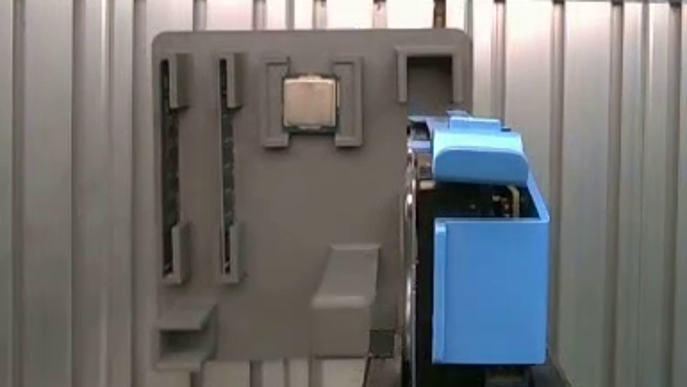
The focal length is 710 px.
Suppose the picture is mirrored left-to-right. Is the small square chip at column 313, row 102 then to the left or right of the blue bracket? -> right
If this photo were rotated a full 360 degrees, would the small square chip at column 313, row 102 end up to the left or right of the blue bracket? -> left
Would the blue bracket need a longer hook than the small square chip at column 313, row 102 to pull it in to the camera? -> no
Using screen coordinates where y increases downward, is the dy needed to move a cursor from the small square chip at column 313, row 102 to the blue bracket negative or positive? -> positive
